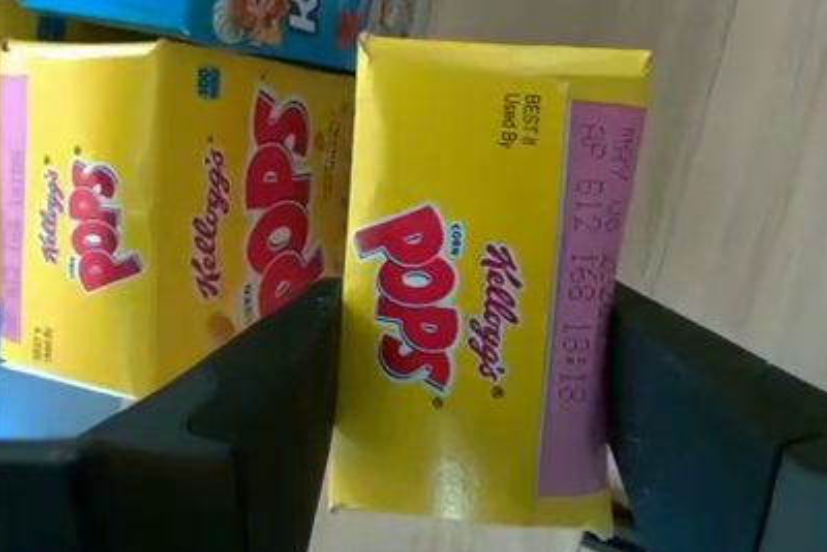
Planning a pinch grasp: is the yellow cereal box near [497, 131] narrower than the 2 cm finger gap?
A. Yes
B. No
B. No
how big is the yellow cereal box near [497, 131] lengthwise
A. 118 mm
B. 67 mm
B. 67 mm
